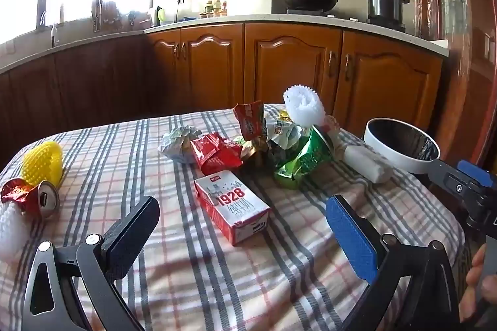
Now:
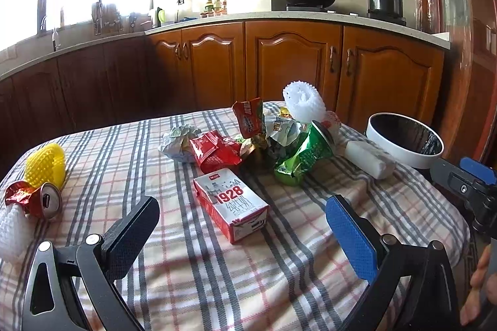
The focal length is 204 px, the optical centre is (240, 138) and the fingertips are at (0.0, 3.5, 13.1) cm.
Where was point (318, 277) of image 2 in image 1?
[319, 279]
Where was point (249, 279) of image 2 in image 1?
[250, 281]
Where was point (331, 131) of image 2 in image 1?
[331, 136]
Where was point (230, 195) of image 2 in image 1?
[231, 197]
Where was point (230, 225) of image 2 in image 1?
[232, 227]
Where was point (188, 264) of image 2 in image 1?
[189, 265]
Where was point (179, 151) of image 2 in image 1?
[179, 152]
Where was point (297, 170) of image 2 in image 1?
[298, 174]
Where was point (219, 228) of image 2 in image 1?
[219, 230]
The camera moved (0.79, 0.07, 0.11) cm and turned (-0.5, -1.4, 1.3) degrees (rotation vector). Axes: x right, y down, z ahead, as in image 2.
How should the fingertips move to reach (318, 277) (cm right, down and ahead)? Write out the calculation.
Match in image 1: (319, 279)
Lens distortion: too large to triangulate
Depth ≈ 14.3 cm
Right of the camera ≈ 7.1 cm
Down from the camera ≈ 12.6 cm
Offset = (right, down, depth) − fingertips = (7.1, 12.6, 14.3) − (0.0, 3.5, 13.1) = (7.1, 9.1, 1.2) cm
Between the fingers? no
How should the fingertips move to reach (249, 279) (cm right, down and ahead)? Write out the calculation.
Match in image 1: (250, 281)
Lens distortion: too large to triangulate
Depth ≈ 15.0 cm
Right of the camera ≈ 0.8 cm
Down from the camera ≈ 12.6 cm
Offset = (right, down, depth) − fingertips = (0.8, 12.6, 15.0) − (0.0, 3.5, 13.1) = (0.8, 9.1, 1.9) cm
Between the fingers? no
